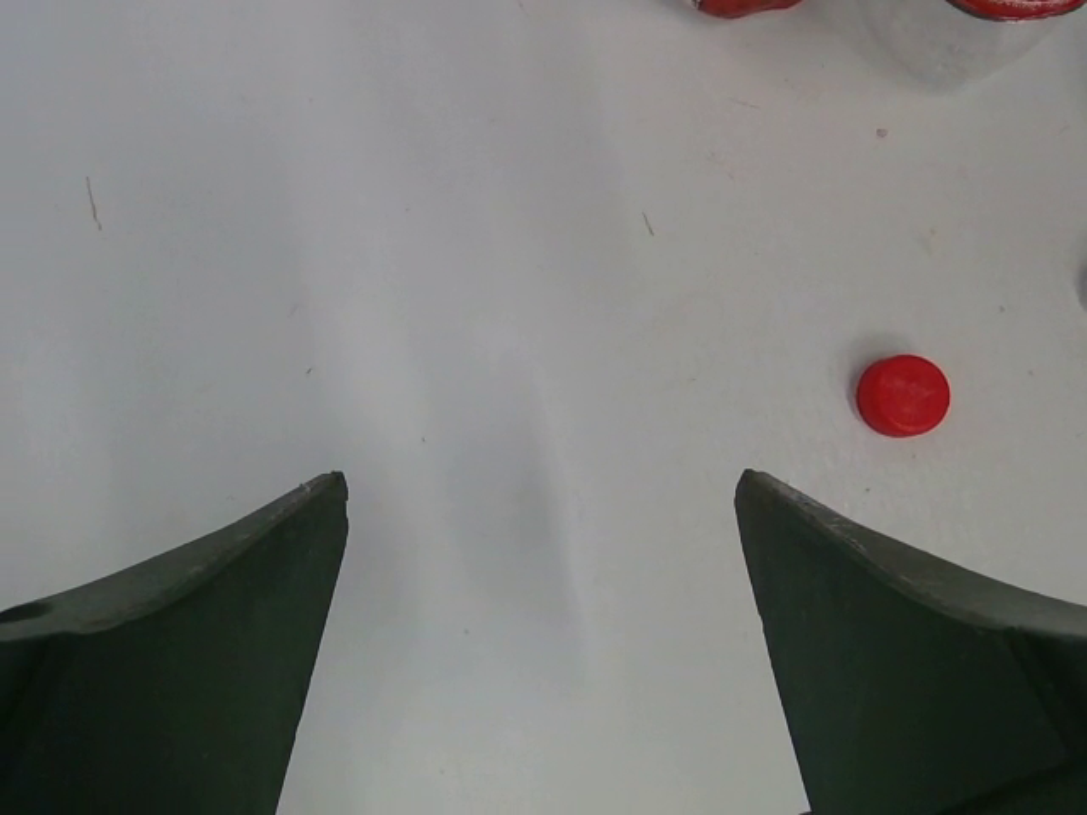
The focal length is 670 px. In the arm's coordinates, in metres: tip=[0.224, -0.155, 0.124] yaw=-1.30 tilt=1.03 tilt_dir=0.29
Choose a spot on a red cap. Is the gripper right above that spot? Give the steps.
Red cap: pixel (901, 396)
Going straight down, the gripper lands at: (555, 500)
Gap right in the image ~ 0.131 m
Gap up in the image ~ 0.037 m
Image right, in the arm's axes = (cos(yaw), sin(yaw)) = (cos(-1.30), sin(-1.30)) = (0.267, -0.964)
Image up, in the arm's axes = (-sin(yaw), cos(yaw)) = (0.964, 0.267)
Move = gap right * image right + gap up * image up = 0.131 * (0.267, -0.964) + 0.037 * (0.964, 0.267) = (0.071, -0.116) m
Goal = tip + move = (0.224, -0.155) + (0.071, -0.116) = (0.295, -0.271) m
Distance to move = sqrt(0.071**2 + (-0.116)**2) = 0.136 m
Lined up (within 0.02 m)? 0.136 >= 0.02, so no
